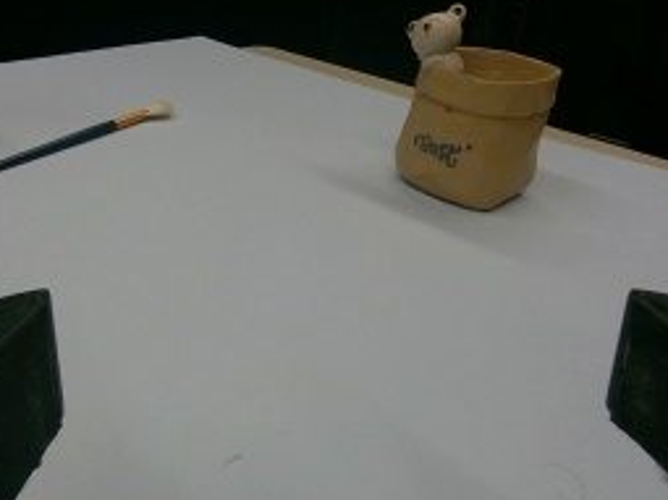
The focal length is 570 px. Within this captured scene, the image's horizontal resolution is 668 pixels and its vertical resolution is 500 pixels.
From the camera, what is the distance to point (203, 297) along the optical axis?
255 mm

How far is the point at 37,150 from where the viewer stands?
37.2 cm

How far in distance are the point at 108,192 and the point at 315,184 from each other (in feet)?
0.418

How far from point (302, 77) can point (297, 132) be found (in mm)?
153

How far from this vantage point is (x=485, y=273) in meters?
0.291

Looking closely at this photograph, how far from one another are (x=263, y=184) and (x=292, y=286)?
0.112m

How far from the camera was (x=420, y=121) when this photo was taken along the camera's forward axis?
346 millimetres

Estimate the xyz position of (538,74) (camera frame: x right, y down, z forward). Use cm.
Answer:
(11.9, -10.3, 35.0)

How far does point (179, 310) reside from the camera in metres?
0.245

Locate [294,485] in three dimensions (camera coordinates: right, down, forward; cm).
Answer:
(-1.2, 7.4, 17.5)

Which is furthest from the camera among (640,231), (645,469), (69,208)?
(640,231)

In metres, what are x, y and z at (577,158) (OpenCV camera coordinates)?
(0.176, -0.066, 0.434)

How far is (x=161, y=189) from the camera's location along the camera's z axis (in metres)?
0.344

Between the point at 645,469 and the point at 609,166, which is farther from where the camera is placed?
the point at 609,166

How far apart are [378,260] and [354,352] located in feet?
0.238

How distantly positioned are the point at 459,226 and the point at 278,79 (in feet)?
1.009

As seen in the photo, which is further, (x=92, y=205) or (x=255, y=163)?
(x=255, y=163)

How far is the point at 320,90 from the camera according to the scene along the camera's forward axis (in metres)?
0.545

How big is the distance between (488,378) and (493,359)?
12mm

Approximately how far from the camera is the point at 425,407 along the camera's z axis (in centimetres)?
20.9

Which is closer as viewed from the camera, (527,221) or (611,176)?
(527,221)

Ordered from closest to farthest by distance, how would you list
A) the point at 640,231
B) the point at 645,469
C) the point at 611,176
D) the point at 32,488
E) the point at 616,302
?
the point at 32,488 → the point at 645,469 → the point at 616,302 → the point at 640,231 → the point at 611,176

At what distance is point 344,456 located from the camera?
7.35 inches
